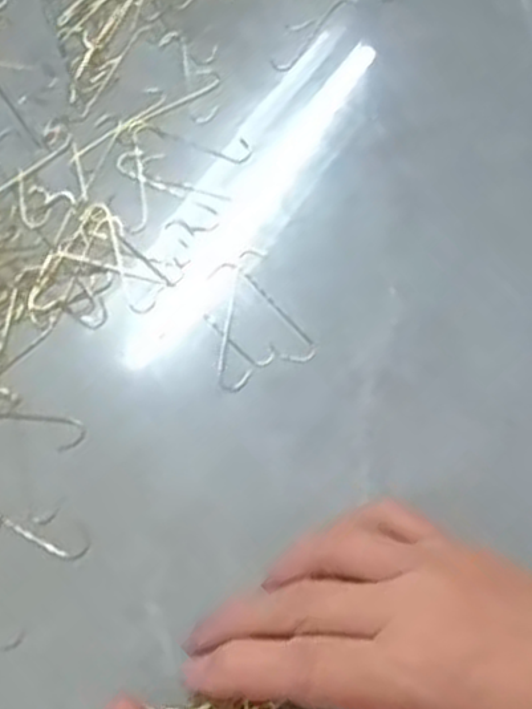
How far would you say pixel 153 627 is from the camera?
0.385 m

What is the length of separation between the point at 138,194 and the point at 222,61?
92mm

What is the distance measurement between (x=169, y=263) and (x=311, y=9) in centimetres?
17.6

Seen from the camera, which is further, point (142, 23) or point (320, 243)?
point (142, 23)

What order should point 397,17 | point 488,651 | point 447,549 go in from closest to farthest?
point 488,651
point 447,549
point 397,17

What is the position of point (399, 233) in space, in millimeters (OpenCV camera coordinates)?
(63, -57, 458)

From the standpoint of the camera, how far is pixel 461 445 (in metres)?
0.412

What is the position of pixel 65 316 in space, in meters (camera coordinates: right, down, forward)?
(-0.089, -0.017, 0.448)

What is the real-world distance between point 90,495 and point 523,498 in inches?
6.84

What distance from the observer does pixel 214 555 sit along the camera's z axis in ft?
1.296

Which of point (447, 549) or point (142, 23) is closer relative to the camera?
point (447, 549)

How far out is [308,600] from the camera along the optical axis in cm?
34.5

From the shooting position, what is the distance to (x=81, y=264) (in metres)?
0.459

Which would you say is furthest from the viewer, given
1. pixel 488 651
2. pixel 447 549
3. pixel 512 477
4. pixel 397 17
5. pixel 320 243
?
pixel 397 17

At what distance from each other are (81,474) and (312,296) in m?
0.125

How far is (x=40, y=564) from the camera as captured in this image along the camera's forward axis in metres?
0.401

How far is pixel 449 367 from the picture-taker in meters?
0.428

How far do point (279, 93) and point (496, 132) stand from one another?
112 mm

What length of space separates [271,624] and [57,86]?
0.307 m

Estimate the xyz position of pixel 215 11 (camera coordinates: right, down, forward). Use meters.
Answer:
(-0.028, -0.189, 0.532)

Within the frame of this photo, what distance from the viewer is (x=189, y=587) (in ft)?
1.280

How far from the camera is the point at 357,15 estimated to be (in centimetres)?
52.0

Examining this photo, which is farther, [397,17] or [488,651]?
[397,17]
